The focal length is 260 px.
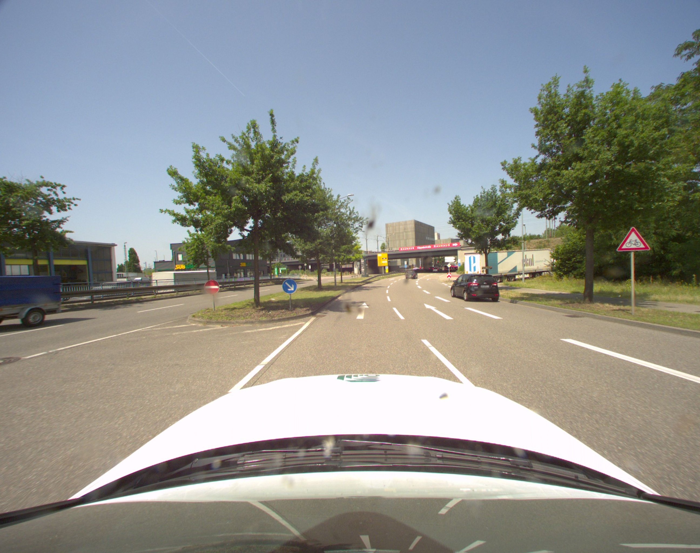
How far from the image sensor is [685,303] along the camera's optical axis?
1015 cm

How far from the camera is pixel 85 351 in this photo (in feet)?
18.4

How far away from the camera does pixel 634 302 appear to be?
439 inches

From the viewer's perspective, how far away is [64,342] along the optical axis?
21.5 ft

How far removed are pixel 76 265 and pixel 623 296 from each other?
4317cm

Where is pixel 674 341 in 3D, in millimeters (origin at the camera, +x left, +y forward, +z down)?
(-6986, 5729, 1447)

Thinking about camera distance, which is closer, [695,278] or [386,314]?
[386,314]

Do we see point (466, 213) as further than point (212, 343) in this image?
Yes

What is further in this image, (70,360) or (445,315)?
(445,315)

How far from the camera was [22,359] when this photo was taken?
504 cm

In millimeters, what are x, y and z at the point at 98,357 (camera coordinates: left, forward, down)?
(5021, 5133, 1606)

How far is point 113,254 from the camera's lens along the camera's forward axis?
29.7m

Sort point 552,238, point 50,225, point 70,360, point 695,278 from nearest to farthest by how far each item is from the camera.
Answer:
point 70,360
point 50,225
point 695,278
point 552,238

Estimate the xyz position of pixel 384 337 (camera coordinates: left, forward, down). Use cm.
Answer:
(-73, 644, 152)

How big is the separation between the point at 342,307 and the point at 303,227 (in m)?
4.09

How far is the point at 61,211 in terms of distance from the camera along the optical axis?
12.8 m

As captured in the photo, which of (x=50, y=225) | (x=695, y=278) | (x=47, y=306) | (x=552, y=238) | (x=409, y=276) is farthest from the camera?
(x=552, y=238)

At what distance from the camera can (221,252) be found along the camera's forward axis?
82.6ft

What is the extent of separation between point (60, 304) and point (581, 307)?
63.5 feet

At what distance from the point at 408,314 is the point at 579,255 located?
24050mm

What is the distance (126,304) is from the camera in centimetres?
1482

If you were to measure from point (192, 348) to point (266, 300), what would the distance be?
957 cm

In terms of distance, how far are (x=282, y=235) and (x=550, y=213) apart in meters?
12.8
